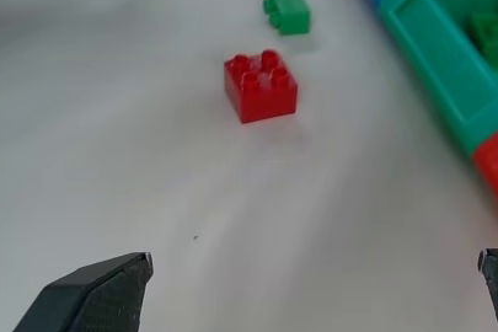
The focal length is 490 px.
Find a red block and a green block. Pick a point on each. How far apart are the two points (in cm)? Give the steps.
Red block: pixel (260, 85), depth ≈ 25.6 cm
Green block: pixel (287, 11), depth ≈ 30.3 cm
Offset in the image plane ≈ 6.1 cm
Depth offset = 30.3 - 25.6 = 4.7 cm
Total distance = √(offset in the image plane² + depth offset²) = √(6.1² + 4.7²) = 7.7 cm
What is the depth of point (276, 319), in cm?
20.4
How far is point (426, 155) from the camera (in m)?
0.267
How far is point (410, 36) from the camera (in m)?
0.278
